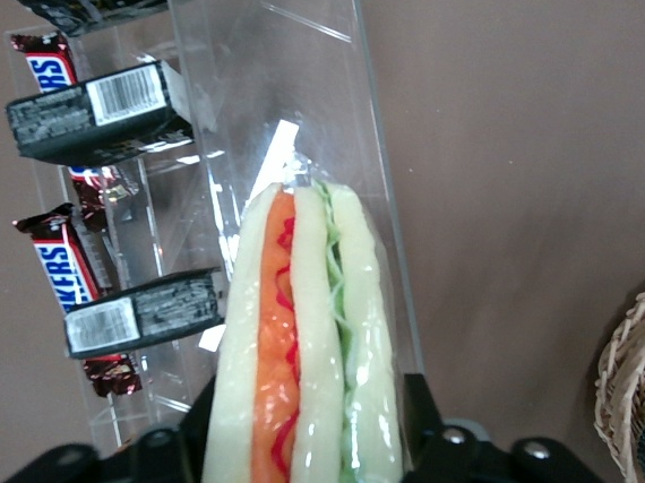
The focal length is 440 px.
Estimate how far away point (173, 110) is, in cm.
19.5
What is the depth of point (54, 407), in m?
0.351
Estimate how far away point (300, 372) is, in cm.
12.3
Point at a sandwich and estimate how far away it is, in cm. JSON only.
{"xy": [310, 353], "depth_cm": 12.5}
